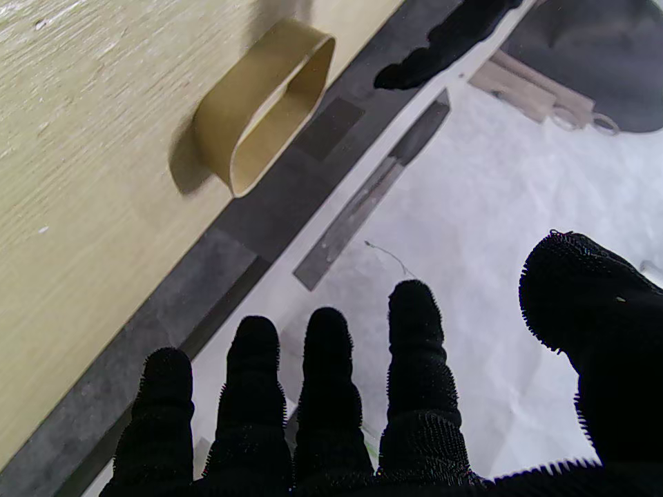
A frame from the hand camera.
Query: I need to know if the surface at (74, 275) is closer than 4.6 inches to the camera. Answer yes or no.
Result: No.
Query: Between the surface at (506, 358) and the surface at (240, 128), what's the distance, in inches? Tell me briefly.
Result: Approximately 15.6 inches.
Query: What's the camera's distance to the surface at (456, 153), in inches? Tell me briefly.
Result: Close to 22.9 inches.
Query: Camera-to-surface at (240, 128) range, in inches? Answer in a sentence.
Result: It's about 11.7 inches away.
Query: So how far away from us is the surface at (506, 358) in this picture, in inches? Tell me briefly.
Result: Somewhere near 17.9 inches.
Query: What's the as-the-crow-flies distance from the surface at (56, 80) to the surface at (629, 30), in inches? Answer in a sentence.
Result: It comes to 39.0 inches.
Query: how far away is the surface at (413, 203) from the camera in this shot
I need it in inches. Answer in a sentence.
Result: It's about 21.2 inches away.
